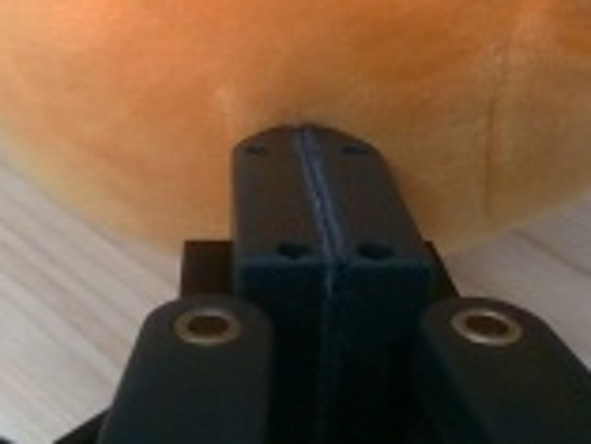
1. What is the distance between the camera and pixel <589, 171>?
13.9 cm
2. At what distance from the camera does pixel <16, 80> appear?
13.1 cm
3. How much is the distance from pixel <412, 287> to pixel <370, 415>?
1.4 cm
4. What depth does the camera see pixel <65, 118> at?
13.3 cm
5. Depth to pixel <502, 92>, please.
13.0 cm
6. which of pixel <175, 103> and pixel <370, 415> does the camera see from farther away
Pixel <175, 103>
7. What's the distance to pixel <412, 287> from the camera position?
8.0 cm
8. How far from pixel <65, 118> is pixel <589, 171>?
8.7 cm
